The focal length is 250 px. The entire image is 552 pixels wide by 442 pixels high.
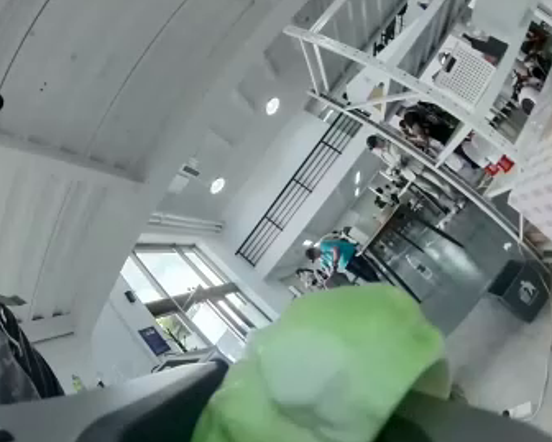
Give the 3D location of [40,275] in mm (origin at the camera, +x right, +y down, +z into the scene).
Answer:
(-2133, 459, 1666)

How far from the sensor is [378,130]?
58.97 inches

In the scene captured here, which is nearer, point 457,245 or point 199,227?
point 457,245

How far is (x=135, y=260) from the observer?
15.481 ft

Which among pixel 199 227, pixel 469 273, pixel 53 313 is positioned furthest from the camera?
pixel 199 227

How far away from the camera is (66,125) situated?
1286mm

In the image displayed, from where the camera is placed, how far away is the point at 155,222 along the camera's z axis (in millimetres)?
5774

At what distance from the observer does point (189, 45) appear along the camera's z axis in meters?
1.647

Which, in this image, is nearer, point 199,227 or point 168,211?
point 168,211

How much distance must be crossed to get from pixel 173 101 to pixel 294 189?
5.546 meters

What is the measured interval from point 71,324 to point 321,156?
6.731m

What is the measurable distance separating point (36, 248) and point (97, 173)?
2.979ft

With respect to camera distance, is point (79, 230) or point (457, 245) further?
point (457, 245)

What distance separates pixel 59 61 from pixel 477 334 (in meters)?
2.917

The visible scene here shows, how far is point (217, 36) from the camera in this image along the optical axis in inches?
69.60

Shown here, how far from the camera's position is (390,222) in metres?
2.462

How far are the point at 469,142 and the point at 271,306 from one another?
601.3cm

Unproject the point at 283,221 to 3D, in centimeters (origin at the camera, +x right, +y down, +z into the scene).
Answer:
(22.1, -0.3, 733.1)

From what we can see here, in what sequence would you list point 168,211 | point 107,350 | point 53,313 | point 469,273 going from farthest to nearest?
point 168,211 → point 107,350 → point 53,313 → point 469,273

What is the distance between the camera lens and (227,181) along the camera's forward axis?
24.926ft

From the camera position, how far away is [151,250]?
18.434 ft

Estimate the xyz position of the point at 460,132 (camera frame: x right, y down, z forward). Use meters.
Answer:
(0.816, -0.400, 0.951)

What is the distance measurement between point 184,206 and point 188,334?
3.847 metres
